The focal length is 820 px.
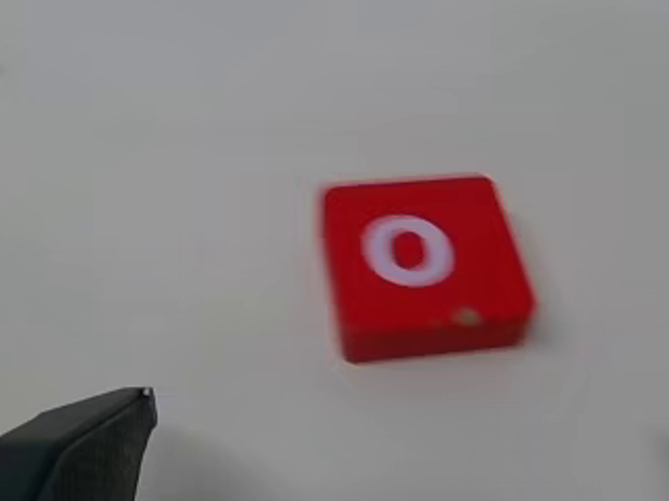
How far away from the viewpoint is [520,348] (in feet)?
0.43

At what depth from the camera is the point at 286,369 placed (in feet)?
0.41

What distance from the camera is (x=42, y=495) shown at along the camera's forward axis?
6.7cm

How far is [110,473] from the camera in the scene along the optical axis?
8.3 cm

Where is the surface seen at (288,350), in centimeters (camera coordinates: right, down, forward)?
(-0.7, 1.6, 12.9)

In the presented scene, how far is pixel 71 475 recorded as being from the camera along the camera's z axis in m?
0.07

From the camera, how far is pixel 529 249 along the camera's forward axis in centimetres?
14.5

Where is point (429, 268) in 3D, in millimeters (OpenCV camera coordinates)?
(15, 3, 126)

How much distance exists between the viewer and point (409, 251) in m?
0.13

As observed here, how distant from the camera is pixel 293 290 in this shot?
5.41 inches

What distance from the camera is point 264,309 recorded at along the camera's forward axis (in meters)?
0.13
